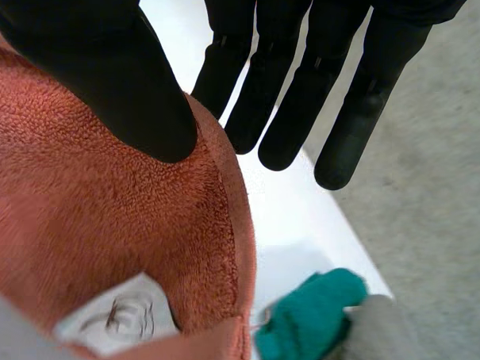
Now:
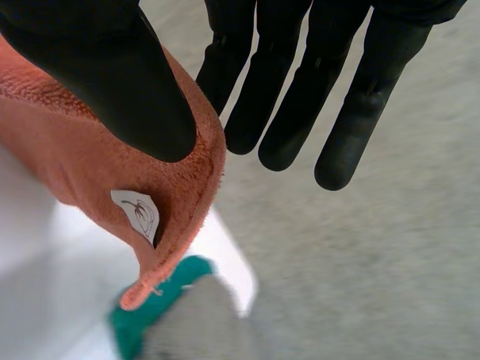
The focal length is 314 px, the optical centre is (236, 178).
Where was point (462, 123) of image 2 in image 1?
out of view
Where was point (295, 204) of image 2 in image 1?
[465, 213]
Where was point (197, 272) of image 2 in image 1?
[354, 290]
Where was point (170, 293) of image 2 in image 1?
[333, 316]
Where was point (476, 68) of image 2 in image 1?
out of view
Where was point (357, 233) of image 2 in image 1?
out of view
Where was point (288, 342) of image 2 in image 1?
out of view
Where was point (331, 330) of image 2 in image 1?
out of view
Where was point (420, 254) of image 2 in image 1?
out of view
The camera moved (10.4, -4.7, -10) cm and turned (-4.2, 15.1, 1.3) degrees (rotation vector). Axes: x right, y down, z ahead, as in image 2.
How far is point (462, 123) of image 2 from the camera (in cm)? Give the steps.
Same point in image 1: out of view, so can't triangulate
Depth by eye ≈ 58.1 cm
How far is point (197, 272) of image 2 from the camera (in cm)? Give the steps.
Same point in image 1: (354, 290)
Lens distortion: small
Without the rotation = (354, 290) rotated by (4.2, -15.1, -1.3) degrees = (267, 257)
Shift in x = 267 - 197 = 70 px
Pixels from centre = 267 - 236 = 31 px
Depth = (focal length * move right - pixels from centre * move ahead) / shift = (314 * 10.4 - 31 * (-10)) / 70 = (3265.6 - (-310)) / 70 = 3575.6 / 70 = 51.1 cm
